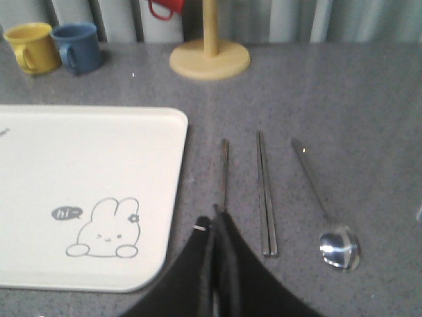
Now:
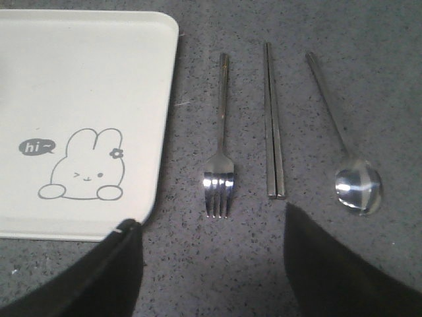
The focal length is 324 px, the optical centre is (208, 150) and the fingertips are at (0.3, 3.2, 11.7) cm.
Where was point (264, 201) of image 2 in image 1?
[259, 259]
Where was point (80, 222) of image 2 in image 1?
[101, 276]
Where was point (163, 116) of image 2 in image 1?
[174, 188]
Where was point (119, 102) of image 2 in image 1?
[137, 177]
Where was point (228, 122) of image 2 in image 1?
[228, 193]
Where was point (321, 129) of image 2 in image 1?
[306, 199]
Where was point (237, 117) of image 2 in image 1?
[236, 189]
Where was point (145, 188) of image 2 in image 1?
[157, 247]
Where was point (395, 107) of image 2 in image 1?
[367, 182]
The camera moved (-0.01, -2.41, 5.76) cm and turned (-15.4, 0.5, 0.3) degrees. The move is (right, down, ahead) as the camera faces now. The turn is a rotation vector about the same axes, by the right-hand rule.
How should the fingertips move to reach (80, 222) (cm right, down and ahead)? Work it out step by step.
Match in image 1: (101, 276)
Lens distortion: small
Without the rotation = (101, 276) rotated by (15.4, -0.5, -0.3) degrees = (105, 184)
Disparity in y = 184 − 222 = -38 px
Pixels from centre = 184 − 150 = 34 px
Depth = (focal length × move down − pixels from centre × move ahead) ÷ disparity = (324 × (-2.41) − 34 × 5.76) ÷ (-38) = (-780.84 − 195.84) ÷ (-38) = -976.68 ÷ (-38) = 25.7 cm
Right of the camera = (x − centre x) × depth ÷ focal length = (80 − 208) × 25.7 ÷ 324 = -10.2 cm
Down from the camera = (y − centre y) × depth ÷ focal length = (222 − 150) × 25.7 ÷ 324 = 5.7 cm
Offset = (right, down, depth) − fingertips = (-10.2, 5.7, 25.7) − (0.3, 3.2, 11.7) = (-10.5, 2.5, 14.0) cm
Between the fingers? no
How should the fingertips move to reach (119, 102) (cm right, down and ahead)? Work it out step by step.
Match in image 1: (137, 177)
Lens distortion: small
Without the rotation = (137, 177) rotated by (15.4, -0.5, -0.3) degrees = (133, 90)
Disparity in x = 133 − 119 = 14 px
Pixels from centre = 133 − 208 = -75 px
Depth = (focal length × move right − pixels from centre × move ahead) ÷ disparity = (324 × (-0.01) − (-75) × 5.76) ÷ 14 = (-3.24 − (-432)) ÷ 14 = 428.76 ÷ 14 = 30.6 cm
Right of the camera = (x − centre x) × depth ÷ focal length = (119 − 208) × 30.6 ÷ 324 = -8.4 cm
Down from the camera = (y − centre y) × depth ÷ focal length = (102 − 150) × 30.6 ÷ 324 = -4.5 cm
Offset = (right, down, depth) − fingertips = (-8.4, -4.5, 30.6) − (0.3, 3.2, 11.7) = (-8.7, -7.7, 18.9) cm
Between the fingers? no
